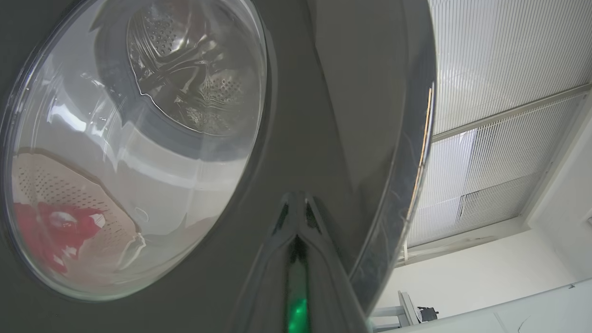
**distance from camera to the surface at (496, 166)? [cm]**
About 179.0 cm

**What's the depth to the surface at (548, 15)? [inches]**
About 44.7 in

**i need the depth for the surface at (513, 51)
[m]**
About 1.255 m

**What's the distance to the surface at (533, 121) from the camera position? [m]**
About 1.533 m

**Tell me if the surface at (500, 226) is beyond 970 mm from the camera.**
Yep

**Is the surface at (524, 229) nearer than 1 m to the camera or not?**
Nope

